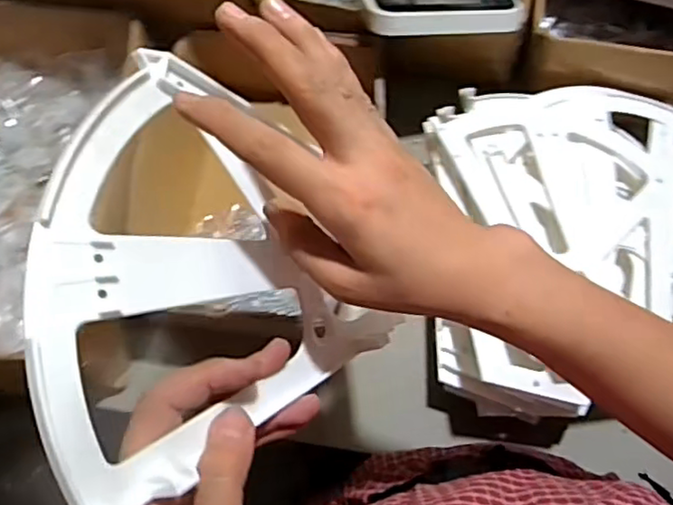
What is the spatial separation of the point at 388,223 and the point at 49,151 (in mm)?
553

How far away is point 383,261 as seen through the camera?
305 millimetres

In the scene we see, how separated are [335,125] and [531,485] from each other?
27.0cm

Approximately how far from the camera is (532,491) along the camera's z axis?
397mm

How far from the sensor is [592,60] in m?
0.612

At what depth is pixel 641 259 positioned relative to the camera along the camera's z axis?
53.6cm

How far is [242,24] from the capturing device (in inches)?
12.07

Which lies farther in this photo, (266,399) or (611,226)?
(611,226)

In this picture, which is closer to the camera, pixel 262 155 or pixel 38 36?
pixel 262 155

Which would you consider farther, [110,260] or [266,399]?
[266,399]

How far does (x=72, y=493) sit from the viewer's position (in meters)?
0.261

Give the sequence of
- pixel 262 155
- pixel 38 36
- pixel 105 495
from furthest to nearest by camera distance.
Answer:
pixel 38 36, pixel 262 155, pixel 105 495

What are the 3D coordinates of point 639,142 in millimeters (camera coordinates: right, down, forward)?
(307, -110, 610)

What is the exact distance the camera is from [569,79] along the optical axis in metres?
0.653

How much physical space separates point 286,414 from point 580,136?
1.302 ft

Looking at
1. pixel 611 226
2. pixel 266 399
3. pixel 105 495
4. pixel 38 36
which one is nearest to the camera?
pixel 105 495

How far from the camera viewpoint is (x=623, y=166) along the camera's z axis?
1.910 feet

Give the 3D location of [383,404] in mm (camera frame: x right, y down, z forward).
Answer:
(49, 150, 619)

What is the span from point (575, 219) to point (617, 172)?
77mm

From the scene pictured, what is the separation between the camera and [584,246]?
53.7cm

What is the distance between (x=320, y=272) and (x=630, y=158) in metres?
0.405

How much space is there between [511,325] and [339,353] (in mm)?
118

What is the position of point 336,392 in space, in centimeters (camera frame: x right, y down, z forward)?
(0.3, 13.7, 62.1)
